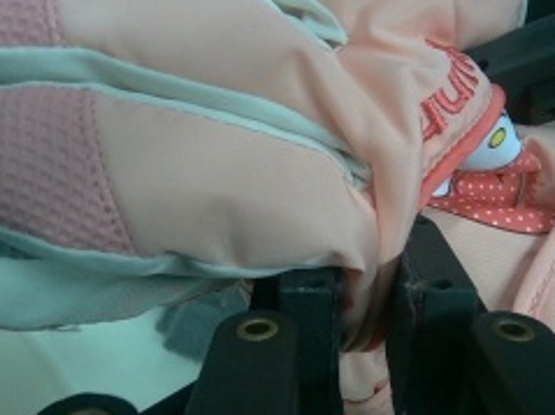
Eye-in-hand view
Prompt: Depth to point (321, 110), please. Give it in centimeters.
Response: 8 cm

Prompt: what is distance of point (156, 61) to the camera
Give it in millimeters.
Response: 72 mm

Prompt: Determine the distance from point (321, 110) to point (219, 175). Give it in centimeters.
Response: 2 cm

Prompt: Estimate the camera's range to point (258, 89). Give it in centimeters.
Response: 8 cm

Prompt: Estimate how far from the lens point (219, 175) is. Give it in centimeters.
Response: 7 cm

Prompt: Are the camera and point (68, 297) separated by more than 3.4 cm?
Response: Yep

